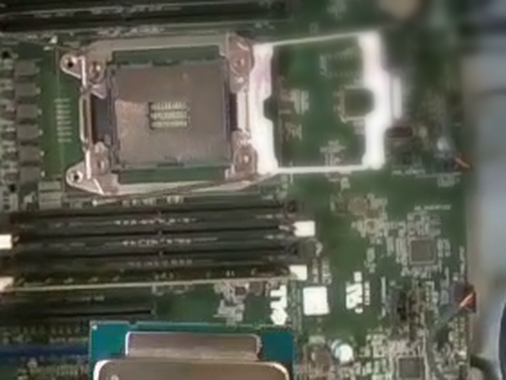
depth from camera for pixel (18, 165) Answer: Along the camera's viewing axis, pixel (18, 165) is 33.7 cm out.
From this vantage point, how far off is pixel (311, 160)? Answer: From the lens, pixel (311, 160) is about 35.8 cm away.
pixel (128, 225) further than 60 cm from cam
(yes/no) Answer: no
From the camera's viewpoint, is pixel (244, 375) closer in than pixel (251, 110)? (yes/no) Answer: yes
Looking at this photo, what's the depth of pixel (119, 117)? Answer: The depth of pixel (119, 117) is 34.2 cm.
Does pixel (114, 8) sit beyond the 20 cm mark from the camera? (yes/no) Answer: yes
